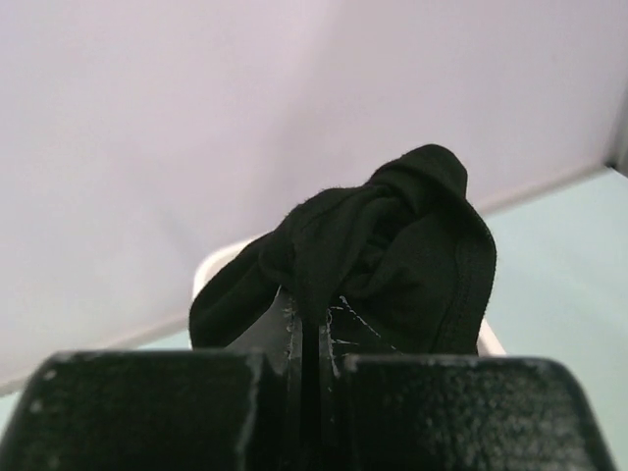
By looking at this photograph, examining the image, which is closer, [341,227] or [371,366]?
[371,366]

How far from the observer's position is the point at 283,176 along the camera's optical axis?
52.6 centimetres

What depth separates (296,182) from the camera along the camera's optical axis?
538mm

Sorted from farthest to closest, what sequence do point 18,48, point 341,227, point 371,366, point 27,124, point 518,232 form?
1. point 518,232
2. point 27,124
3. point 18,48
4. point 341,227
5. point 371,366

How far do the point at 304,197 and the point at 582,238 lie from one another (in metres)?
0.417

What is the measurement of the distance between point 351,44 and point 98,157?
0.322 metres

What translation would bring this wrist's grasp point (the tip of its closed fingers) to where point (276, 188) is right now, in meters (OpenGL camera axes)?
(-0.056, 0.087, -0.386)

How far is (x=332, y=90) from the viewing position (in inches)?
18.43

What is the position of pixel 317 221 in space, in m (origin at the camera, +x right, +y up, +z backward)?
(0.000, 0.006, -0.125)

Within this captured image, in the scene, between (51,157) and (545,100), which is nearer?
(51,157)

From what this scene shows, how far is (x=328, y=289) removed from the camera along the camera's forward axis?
0.364 feet

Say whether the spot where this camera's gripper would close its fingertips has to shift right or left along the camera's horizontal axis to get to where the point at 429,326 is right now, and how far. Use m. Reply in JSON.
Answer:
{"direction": "right", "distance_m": 0.040}

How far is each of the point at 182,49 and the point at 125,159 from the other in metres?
0.147

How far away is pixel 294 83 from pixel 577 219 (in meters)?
0.479

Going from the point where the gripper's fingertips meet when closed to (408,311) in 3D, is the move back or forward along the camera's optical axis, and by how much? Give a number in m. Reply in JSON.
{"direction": "back", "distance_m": 0.021}

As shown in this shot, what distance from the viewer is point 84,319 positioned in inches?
23.33

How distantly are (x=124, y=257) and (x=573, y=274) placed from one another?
24.82 inches

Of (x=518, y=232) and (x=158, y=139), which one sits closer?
(x=158, y=139)

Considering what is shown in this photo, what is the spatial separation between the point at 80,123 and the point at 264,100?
20.3 centimetres

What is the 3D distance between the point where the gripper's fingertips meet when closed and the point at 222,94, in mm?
357

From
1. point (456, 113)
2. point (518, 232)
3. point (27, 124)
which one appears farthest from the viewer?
point (518, 232)

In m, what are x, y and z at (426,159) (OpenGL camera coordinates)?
(0.043, 0.031, -0.152)

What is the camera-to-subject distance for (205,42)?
399mm

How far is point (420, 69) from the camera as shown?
18.93 inches

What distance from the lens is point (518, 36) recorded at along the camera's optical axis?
1.598 feet

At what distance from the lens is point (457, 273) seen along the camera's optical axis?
0.456 ft

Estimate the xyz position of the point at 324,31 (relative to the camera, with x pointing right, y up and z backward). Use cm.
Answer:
(0.8, 23.0, -42.4)
